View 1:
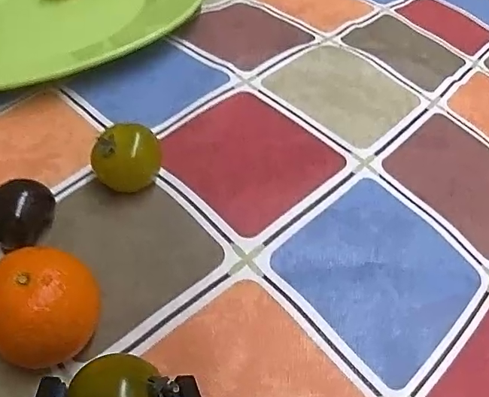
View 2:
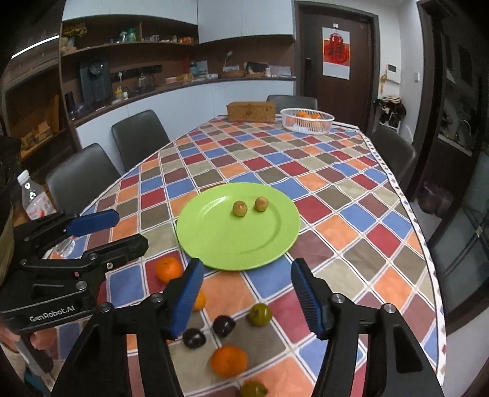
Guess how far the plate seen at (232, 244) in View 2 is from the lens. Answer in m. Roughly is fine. 0.30 m.
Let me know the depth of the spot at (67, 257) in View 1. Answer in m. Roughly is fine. 0.13 m.
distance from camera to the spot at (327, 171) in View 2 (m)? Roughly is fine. 0.49 m.
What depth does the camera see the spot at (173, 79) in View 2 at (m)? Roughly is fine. 1.42 m.
